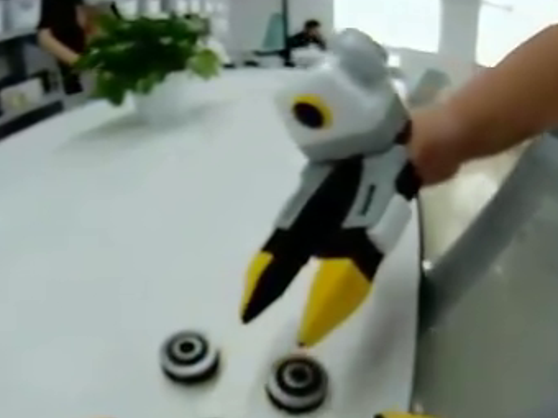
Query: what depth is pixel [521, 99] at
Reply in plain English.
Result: Along the camera's viewing axis, pixel [521, 99] is 21.9 centimeters out.
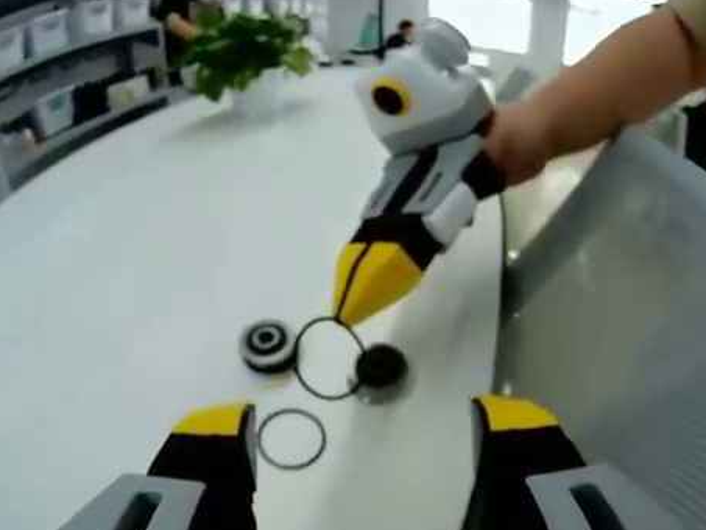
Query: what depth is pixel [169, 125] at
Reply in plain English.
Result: Along the camera's viewing axis, pixel [169, 125] is 81.5 centimeters out.
